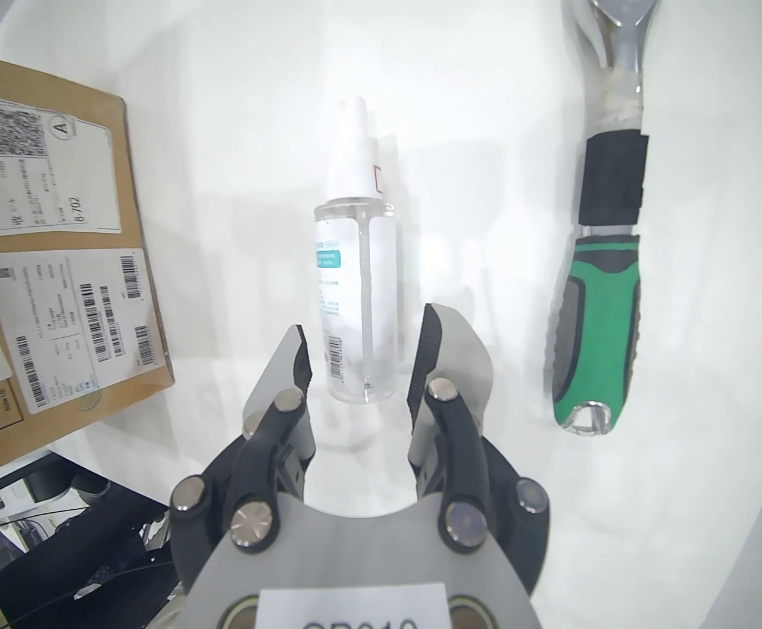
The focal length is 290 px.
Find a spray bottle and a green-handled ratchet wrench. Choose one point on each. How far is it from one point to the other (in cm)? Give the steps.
Spray bottle: at (357, 280), depth ≈ 13.2 cm
Green-handled ratchet wrench: at (598, 334), depth ≈ 11.2 cm
Offset in the image plane ≈ 10.1 cm
Depth offset = 13.2 - 11.2 = 2.0 cm
Distance = sqrt(offset in the image plane^2 + depth offset^2) = sqrt(10.1^2 + 2.0^2) = 10.3 cm
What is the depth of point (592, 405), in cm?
11.8
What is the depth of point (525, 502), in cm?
6.5
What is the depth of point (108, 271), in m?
0.20
